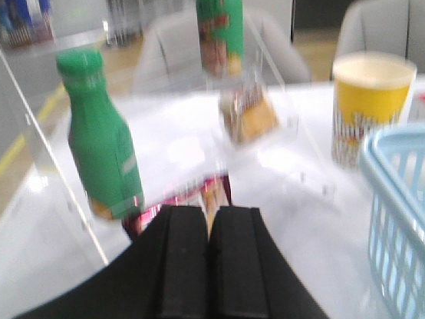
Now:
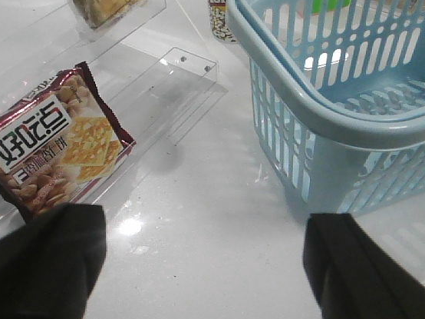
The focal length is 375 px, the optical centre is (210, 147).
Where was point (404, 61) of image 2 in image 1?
out of view
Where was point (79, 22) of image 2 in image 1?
[224, 139]
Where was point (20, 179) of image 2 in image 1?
hidden
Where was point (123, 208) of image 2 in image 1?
hidden
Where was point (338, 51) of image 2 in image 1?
out of view
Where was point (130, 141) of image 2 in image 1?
hidden
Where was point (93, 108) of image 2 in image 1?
hidden
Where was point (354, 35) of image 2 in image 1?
out of view
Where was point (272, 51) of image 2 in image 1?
[400, 195]
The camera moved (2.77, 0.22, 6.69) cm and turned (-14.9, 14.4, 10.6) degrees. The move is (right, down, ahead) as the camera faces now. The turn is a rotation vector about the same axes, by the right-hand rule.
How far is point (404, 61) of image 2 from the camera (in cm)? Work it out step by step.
Match in image 1: out of view, so can't triangulate
Depth by eye: about 51.4 cm
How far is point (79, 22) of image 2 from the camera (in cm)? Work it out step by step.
Match in image 1: (224, 139)
Lens distortion: small
Corrected for the turn = (224, 139) rotated by (14.9, -14.4, -10.6) degrees = (116, 44)
Shift in x = 116 - 79 = 37 px
Pixels from centre = 116 - 210 = -94 px
Depth = (focal length * move right - pixels from centre * move ahead) / shift = (375 * 2.77 - (-94) * 6.69) / 37 = (1038.75 - (-628.86)) / 37 = 1667.61 / 37 = 45.1 cm
